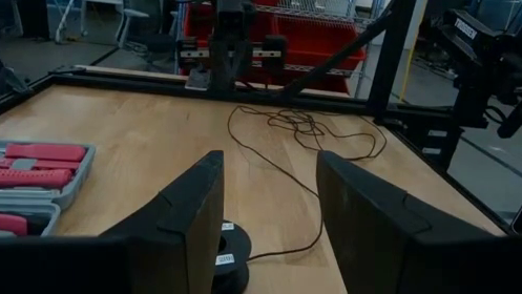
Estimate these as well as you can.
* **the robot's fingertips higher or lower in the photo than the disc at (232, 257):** higher
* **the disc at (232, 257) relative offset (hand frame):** left: 2 cm; down: 16 cm; forward: 13 cm
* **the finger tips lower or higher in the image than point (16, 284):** higher
